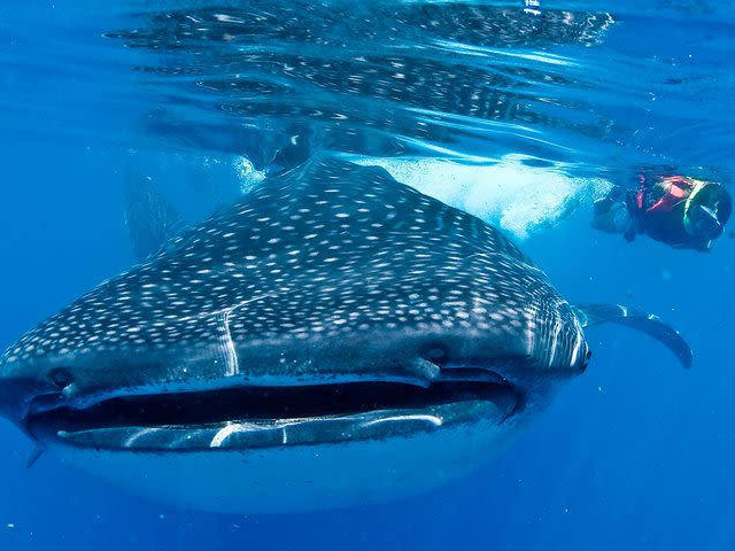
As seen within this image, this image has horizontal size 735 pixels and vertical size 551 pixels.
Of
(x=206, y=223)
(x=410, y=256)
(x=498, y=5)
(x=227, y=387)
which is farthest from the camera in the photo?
(x=498, y=5)

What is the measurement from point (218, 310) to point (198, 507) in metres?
1.21

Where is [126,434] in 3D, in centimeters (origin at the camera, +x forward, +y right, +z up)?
(271, -102, -67)

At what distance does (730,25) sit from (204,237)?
6764 mm

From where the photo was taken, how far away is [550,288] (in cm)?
407

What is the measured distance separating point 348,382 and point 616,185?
61.6ft

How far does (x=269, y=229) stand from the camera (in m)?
4.74

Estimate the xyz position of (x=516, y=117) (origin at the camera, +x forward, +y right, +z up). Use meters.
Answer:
(12.30, 2.88, 3.05)

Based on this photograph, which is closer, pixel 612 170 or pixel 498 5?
pixel 498 5

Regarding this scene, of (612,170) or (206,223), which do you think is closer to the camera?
(206,223)

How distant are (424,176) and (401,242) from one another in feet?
50.7

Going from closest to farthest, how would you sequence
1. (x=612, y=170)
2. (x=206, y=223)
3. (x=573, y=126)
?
(x=206, y=223), (x=573, y=126), (x=612, y=170)

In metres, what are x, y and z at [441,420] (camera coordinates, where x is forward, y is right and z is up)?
(2.73, 0.32, -0.62)

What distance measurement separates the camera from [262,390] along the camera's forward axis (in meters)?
2.83

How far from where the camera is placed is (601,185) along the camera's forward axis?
67.9 ft

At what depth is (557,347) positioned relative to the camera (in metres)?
3.20

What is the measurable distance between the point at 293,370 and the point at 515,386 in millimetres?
1142

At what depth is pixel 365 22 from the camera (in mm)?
7861

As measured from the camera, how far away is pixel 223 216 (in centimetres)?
539

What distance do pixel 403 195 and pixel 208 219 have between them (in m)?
1.72

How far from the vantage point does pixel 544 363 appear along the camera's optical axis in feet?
10.1

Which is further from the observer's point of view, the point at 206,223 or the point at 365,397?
the point at 206,223

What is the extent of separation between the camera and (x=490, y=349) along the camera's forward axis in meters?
2.84
